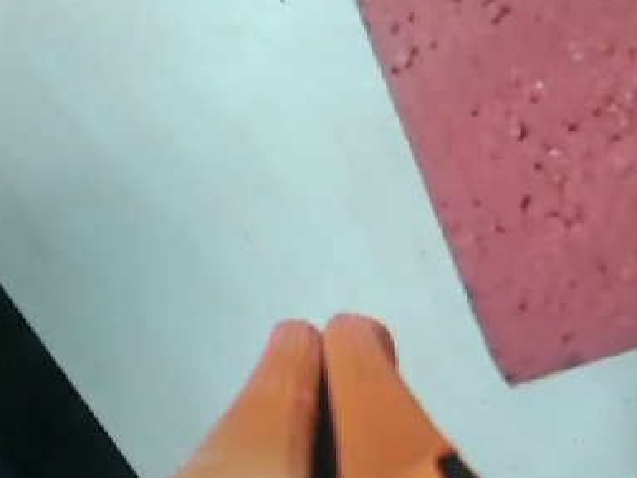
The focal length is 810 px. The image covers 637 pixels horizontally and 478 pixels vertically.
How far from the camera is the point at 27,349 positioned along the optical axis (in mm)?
375

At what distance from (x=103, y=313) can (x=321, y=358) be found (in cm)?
21.1

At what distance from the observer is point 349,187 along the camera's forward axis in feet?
0.798

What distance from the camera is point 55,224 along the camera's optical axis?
30.3 cm

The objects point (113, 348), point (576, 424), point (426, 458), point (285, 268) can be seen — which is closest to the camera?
point (426, 458)

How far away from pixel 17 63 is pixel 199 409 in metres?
0.142

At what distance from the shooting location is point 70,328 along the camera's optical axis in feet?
1.011

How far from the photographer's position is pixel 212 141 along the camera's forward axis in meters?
0.263

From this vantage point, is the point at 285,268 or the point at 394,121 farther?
the point at 285,268

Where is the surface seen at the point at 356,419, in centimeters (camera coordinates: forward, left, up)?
(8.9, -0.4, -1.9)

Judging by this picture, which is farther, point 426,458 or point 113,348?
point 113,348

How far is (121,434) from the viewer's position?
11.95 inches

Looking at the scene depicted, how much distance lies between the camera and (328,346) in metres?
0.105

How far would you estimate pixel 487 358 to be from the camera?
0.234 meters

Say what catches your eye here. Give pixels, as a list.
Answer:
- red bricks (631, 48)

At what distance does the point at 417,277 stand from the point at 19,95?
16.6 centimetres

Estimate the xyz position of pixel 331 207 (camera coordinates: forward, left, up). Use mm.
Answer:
(248, -4, 10)
